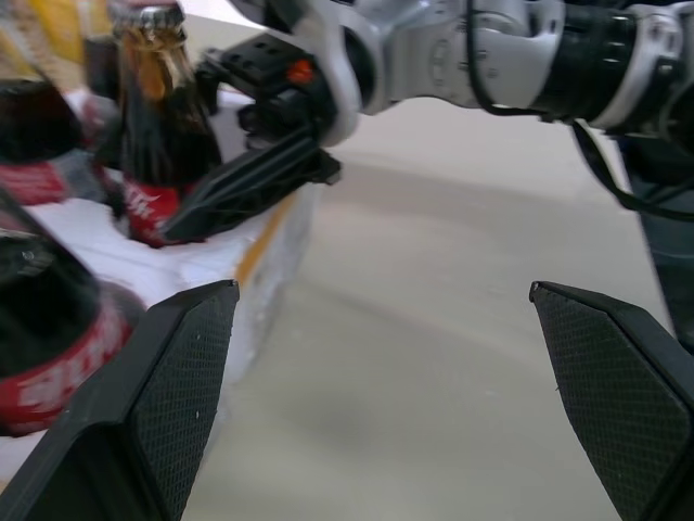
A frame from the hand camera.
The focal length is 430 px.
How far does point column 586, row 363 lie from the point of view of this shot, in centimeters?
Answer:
8.0 centimeters
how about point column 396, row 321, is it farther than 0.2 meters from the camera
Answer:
yes
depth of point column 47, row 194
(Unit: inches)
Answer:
8.4 inches
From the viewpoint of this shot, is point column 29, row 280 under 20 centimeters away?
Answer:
yes
